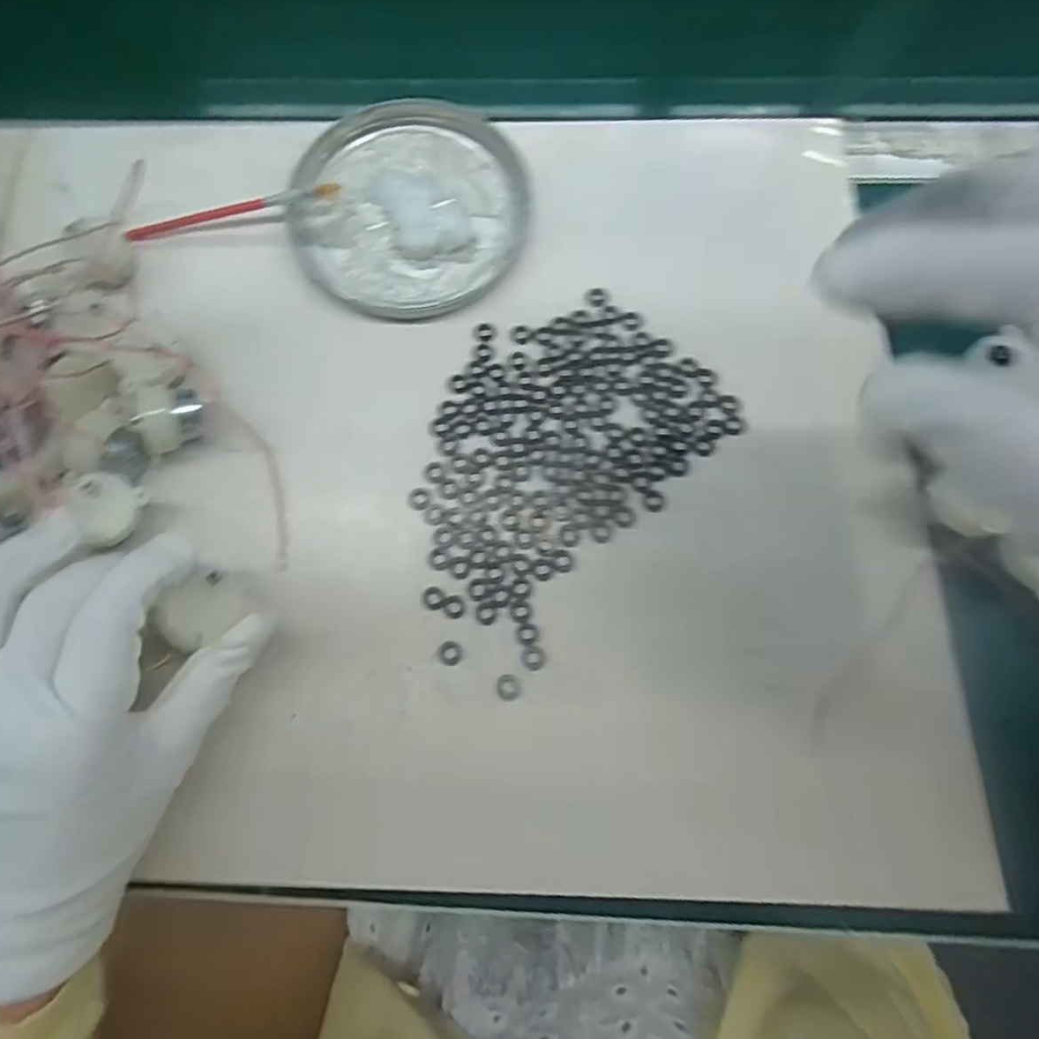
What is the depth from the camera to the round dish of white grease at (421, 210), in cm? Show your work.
Opposite edges: (283, 206), (531, 206)
Actual size across the view ≈ 13.7 cm
Apparent size = 531 - 283 = 248 px
Focal length ≈ 620 px
Depth = focal length * actual size / apparent size = 620 * 13.7 / 248 = 34.2 cm
